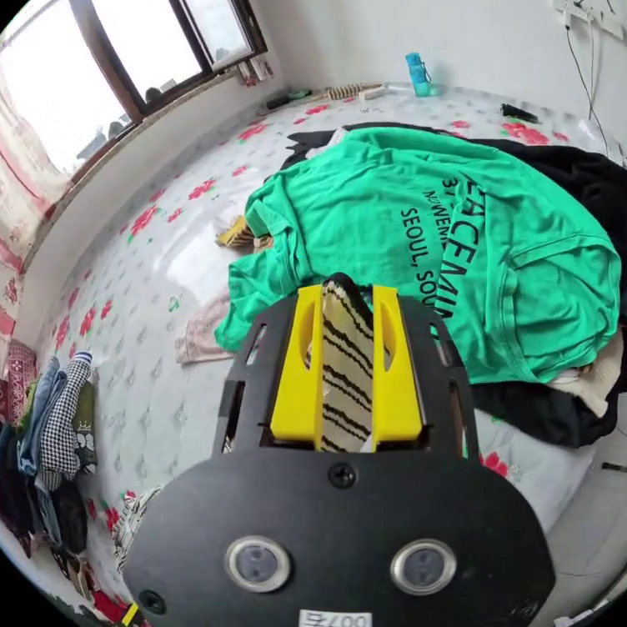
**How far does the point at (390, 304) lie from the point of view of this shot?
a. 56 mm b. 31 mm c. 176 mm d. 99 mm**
d

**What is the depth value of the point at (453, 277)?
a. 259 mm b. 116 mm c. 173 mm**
a

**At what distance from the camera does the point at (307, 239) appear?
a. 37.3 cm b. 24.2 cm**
a

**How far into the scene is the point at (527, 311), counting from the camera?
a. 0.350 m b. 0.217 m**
b

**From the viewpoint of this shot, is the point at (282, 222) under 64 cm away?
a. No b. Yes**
b

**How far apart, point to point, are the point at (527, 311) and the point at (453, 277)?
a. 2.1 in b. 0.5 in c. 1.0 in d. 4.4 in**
d

